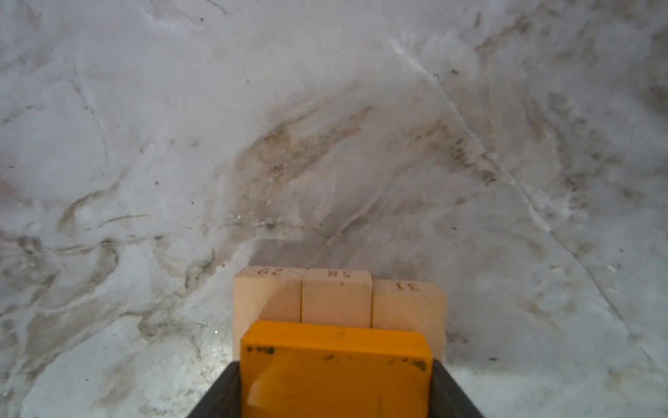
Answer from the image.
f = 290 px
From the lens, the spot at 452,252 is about 0.109 metres away.
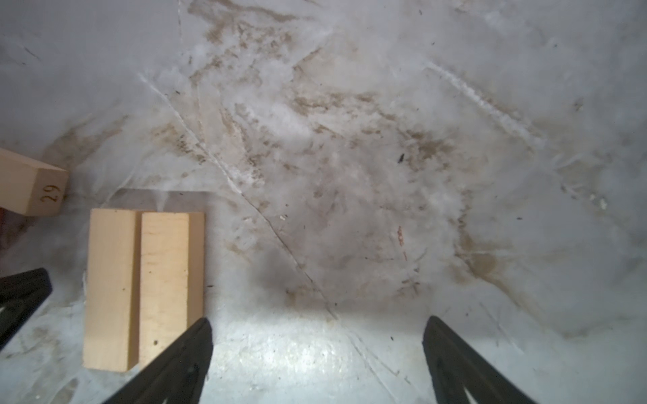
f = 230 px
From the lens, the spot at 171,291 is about 0.111 metres away.
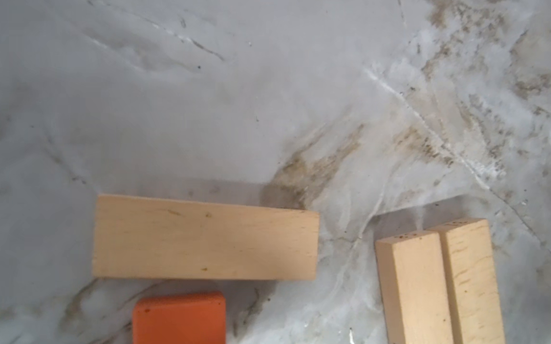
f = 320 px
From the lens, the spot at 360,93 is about 0.148 metres away.
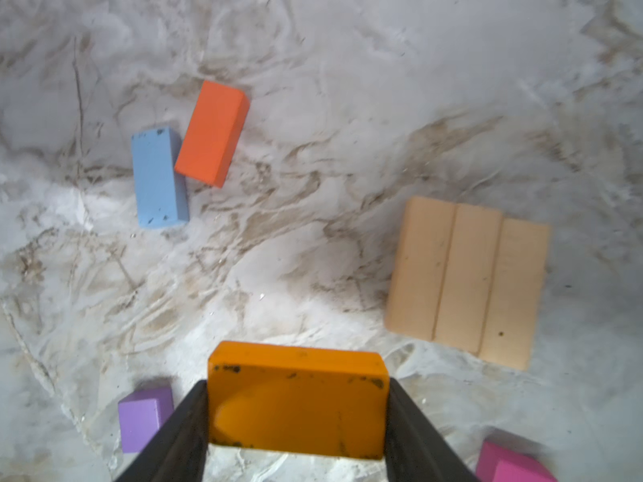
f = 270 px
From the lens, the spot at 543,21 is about 0.180 metres away.
